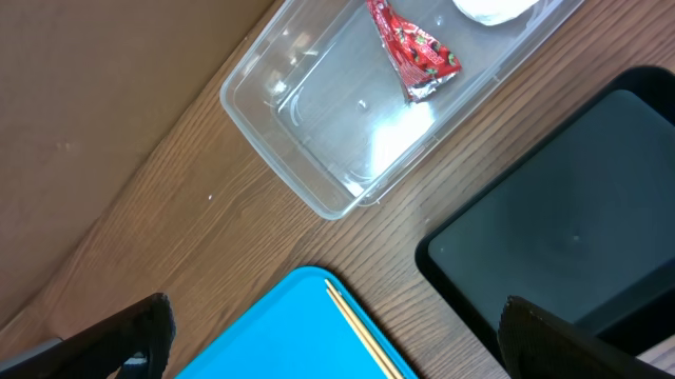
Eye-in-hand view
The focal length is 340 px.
- jaw tips to the wooden chopstick at pixel (352, 322) forward along the approach axis: 23.9 cm
- end effector to the red wrapper axial: 32.0 cm
- the wooden chopstick at pixel (352, 322) lateral side relative to the gripper: Right
